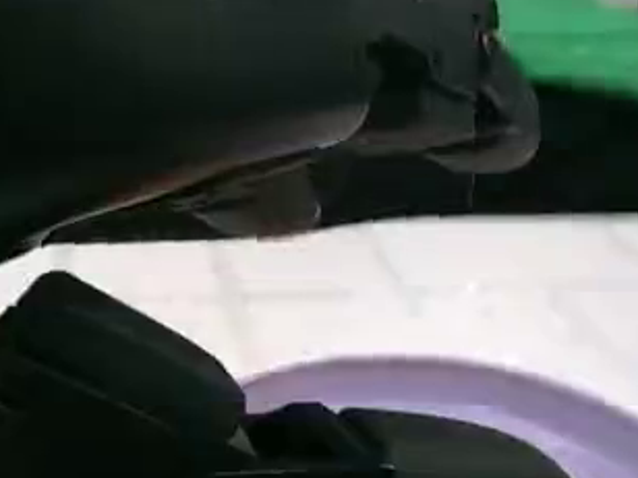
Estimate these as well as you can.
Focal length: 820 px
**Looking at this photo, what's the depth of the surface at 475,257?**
52.7 cm

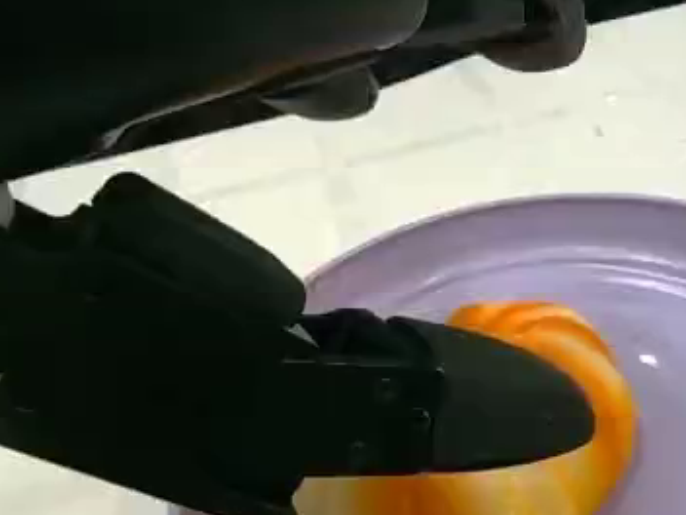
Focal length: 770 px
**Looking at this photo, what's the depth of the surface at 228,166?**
42.6 cm

